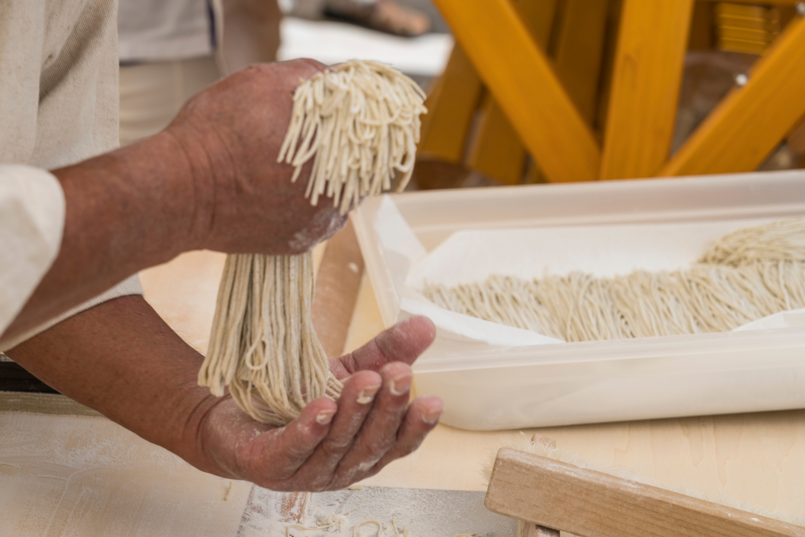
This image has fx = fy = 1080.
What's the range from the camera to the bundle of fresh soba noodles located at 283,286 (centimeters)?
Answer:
~63.6 centimeters
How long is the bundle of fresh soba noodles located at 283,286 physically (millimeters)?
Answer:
~215 millimeters
